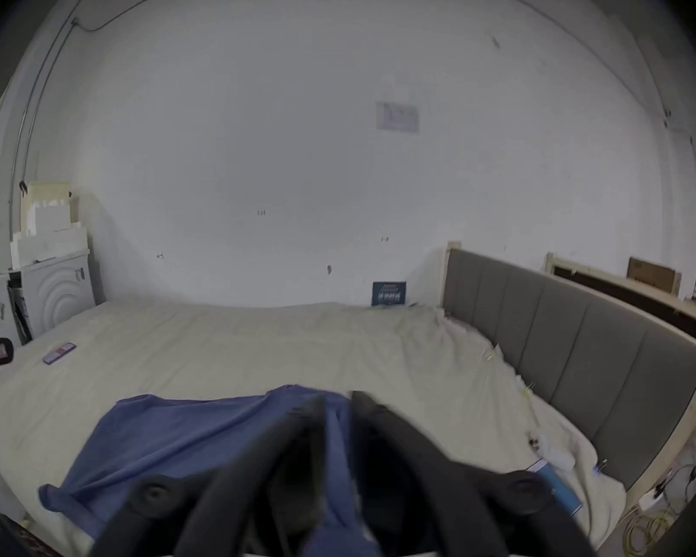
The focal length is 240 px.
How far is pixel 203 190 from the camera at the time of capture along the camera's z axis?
3.542 feet

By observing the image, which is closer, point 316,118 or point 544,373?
point 544,373

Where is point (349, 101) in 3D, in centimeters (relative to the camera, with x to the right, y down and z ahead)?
(1.3, -89.8, 103.4)

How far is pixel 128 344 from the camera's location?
639 millimetres

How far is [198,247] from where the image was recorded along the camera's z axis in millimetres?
1141

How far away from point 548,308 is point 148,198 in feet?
6.017

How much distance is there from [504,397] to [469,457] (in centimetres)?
20.8

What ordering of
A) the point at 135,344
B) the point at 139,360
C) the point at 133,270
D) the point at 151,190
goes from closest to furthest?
the point at 139,360 < the point at 135,344 < the point at 151,190 < the point at 133,270

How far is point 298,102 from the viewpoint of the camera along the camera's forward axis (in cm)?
101.6

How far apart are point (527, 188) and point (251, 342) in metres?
1.688

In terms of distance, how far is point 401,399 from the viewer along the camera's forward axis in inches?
20.73

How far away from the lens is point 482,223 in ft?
4.009

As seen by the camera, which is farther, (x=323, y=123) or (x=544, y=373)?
(x=323, y=123)

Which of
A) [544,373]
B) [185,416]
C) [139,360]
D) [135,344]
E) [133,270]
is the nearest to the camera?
[185,416]

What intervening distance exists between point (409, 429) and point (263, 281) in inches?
48.16

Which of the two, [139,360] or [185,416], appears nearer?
[185,416]

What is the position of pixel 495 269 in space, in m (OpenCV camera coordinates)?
(0.511, -0.034, 0.754)

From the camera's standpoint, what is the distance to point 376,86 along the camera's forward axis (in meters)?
1.020

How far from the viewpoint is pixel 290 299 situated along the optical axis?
1.237 meters

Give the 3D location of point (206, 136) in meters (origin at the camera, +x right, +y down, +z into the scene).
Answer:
(-0.736, -0.761, 1.010)

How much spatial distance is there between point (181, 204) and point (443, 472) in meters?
1.457

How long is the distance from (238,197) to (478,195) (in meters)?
1.266

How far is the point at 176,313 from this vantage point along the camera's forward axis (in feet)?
3.204
